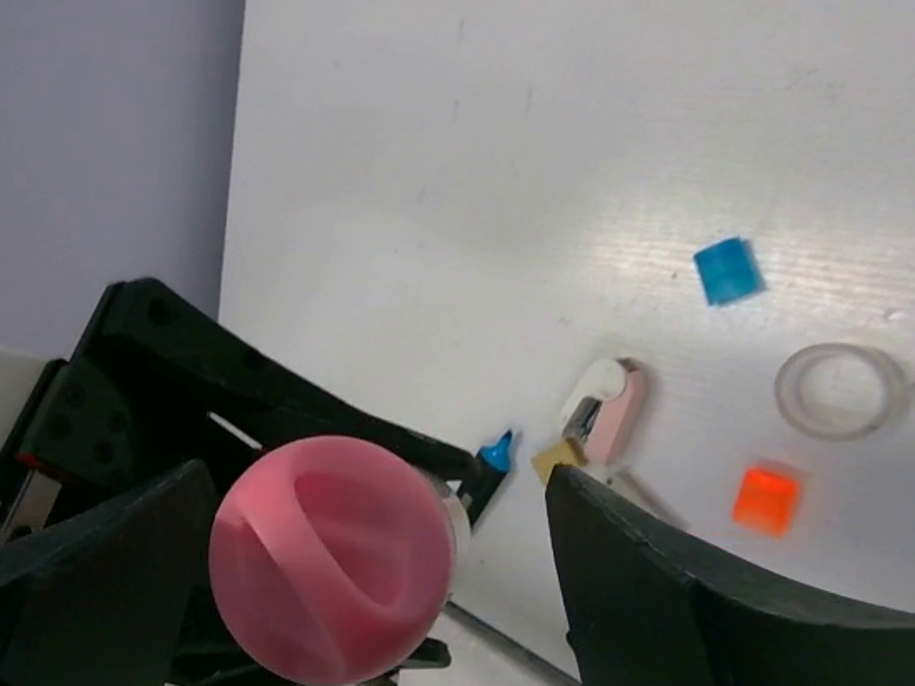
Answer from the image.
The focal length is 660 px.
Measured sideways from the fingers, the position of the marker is 2.8 inches right.
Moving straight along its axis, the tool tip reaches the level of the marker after 7.0 inches.
